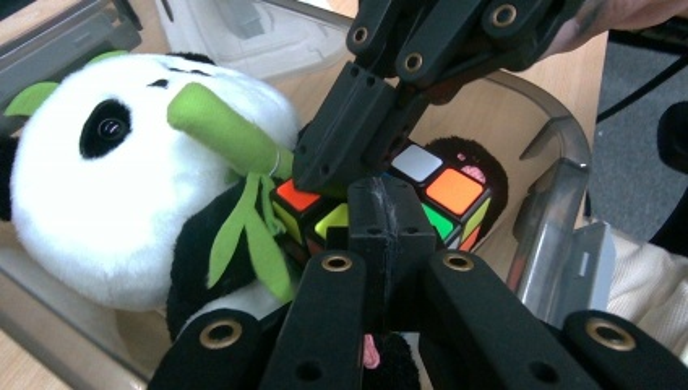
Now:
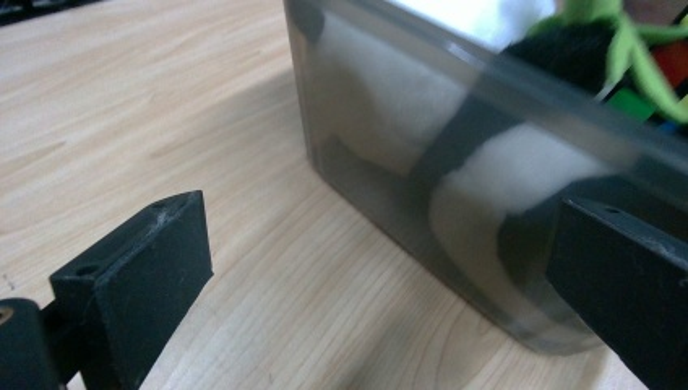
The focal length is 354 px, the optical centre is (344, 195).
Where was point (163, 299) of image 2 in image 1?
on the gripper
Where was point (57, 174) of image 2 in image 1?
out of view
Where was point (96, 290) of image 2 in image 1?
on the gripper
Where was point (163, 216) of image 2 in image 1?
on the gripper
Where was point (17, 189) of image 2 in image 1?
out of view
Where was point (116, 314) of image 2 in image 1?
on the gripper
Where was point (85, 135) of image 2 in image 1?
out of view
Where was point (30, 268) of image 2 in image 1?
out of view
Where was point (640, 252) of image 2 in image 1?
on the gripper
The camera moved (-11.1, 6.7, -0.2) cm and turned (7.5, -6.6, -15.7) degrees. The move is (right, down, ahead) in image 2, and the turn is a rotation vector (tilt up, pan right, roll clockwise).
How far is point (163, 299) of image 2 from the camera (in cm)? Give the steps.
In image 1: it moves with the camera, so can't triangulate
Depth ≈ 7.3 cm
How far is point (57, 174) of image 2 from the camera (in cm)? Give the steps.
In image 1: out of view, so can't triangulate
Depth ≈ 22.5 cm
